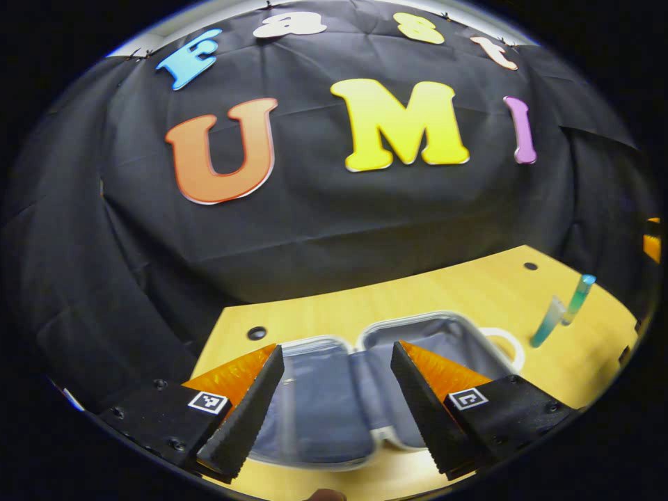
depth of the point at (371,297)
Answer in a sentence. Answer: In this image, the depth of the point at (371,297) is roughly 53.8cm.
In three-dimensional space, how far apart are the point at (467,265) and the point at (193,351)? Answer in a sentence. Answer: Measured point to point, the point at (467,265) and the point at (193,351) are 94.3cm apart.
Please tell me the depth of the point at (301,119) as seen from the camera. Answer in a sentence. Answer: Seen from the camera, the point at (301,119) lies at a depth of 42.3cm.
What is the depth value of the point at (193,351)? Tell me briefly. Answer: From the lens, the point at (193,351) is about 54.9cm away.
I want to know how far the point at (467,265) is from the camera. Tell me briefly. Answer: The point at (467,265) lies at roughly 59.6cm from the camera.
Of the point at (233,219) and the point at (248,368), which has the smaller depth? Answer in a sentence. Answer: Of the two, the point at (233,219) and the point at (248,368), the one nearest the camera is the point at (248,368).
